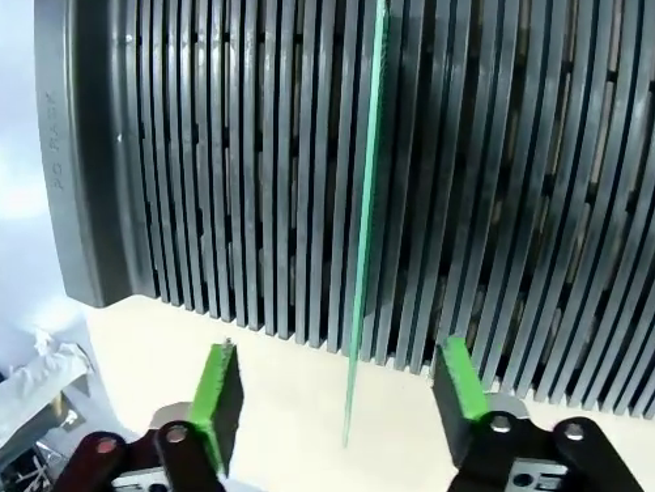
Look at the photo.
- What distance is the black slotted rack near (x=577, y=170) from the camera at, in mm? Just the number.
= 147
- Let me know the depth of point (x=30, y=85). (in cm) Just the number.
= 156.4
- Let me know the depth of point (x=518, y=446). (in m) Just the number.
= 0.095
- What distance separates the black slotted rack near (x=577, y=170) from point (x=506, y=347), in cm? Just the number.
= 8.0
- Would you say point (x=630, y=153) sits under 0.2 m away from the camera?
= Yes.
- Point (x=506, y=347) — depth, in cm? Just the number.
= 18.7
